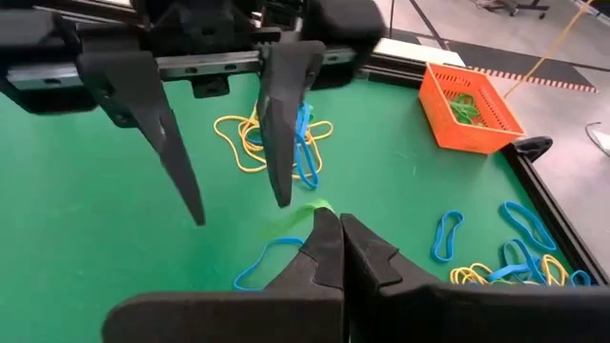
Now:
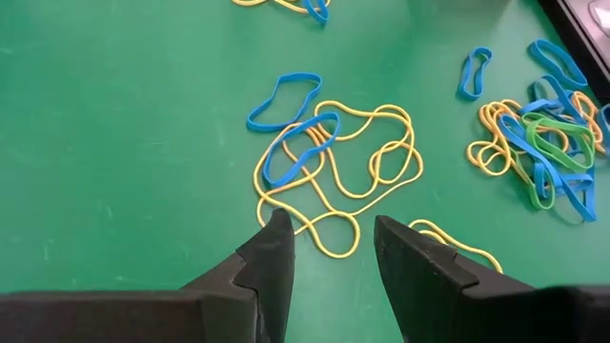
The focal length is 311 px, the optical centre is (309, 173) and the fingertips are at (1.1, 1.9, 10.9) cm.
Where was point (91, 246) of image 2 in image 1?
out of view
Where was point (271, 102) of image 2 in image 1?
[256, 266]
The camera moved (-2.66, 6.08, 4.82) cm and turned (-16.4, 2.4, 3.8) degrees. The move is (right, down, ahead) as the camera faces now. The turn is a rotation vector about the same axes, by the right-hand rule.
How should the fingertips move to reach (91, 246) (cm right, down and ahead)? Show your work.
Same point in image 1: out of view, so can't triangulate
Estimated depth ≈ 17.5 cm
Right of the camera ≈ -12.4 cm
Down from the camera ≈ 4.2 cm
From the fingertips = (right, down, depth) - fingertips = (-12.4, 4.2, 17.5) - (1.1, 1.9, 10.9) = (-13.5, 2.3, 6.6) cm
Would the fingertips close on that exact spot? no
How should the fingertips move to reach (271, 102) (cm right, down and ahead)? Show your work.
Same point in image 1: (256, 266)
Lens distortion: small
Corrected for the turn = (256, 266) rotated by (16.4, -2.4, -3.8) degrees = (248, 178)
Shift in y = 178 - 102 = 76 px
Pixels from centre = 178 - 173 = 5 px
Depth = (focal length · move down - pixels from centre · move ahead) / shift = (311 · 6.08 - 5 · 4.82) / 76 = (1890.88 - 24.1) / 76 = 1866.78 / 76 = 24.6 cm
Right of the camera = (x - centre x) · depth / focal length = (271 - 309) · 24.6 / 311 = -3.0 cm
Down from the camera = (y - centre y) · depth / focal length = (102 - 173) · 24.6 / 311 = -5.6 cm
From the fingertips = (right, down, depth) - fingertips = (-3.0, -5.6, 24.6) - (1.1, 1.9, 10.9) = (-4.1, -7.5, 13.7) cm
Would the fingertips close on that exact spot? no
